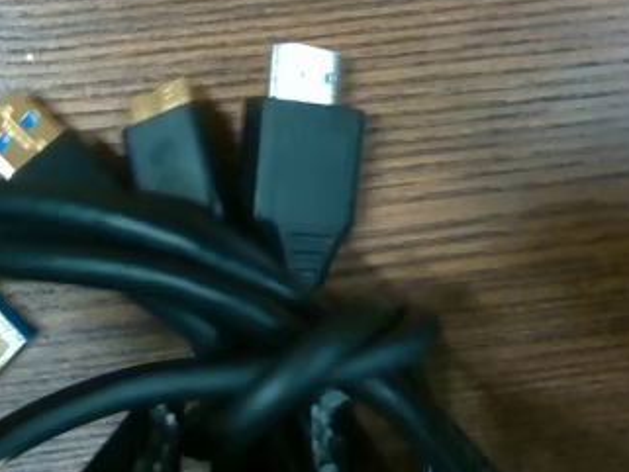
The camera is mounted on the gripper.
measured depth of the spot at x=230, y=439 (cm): 8.9
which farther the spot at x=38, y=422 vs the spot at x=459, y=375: spot at x=459, y=375
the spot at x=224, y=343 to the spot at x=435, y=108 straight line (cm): 5.8
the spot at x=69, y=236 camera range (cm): 9.2
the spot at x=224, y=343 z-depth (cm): 10.1
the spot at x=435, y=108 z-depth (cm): 12.0
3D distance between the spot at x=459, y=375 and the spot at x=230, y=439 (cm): 5.5
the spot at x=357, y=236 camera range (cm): 12.1
